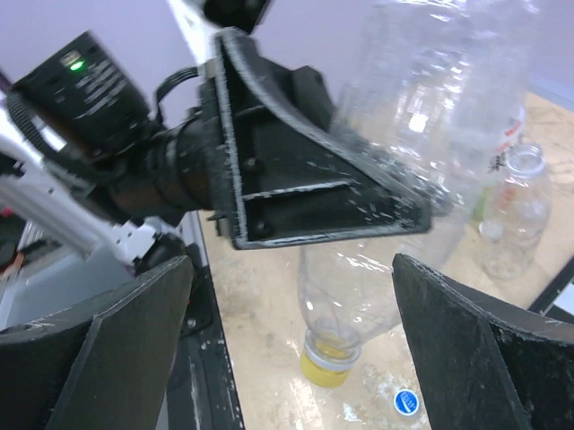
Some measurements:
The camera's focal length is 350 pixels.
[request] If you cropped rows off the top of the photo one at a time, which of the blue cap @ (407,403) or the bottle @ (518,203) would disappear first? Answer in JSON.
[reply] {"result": "the bottle"}
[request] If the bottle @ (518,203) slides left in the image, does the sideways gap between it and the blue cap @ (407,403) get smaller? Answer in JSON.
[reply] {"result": "yes"}
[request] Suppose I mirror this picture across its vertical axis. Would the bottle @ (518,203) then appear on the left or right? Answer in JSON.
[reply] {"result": "left"}
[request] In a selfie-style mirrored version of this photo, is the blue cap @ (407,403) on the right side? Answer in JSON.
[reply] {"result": "no"}
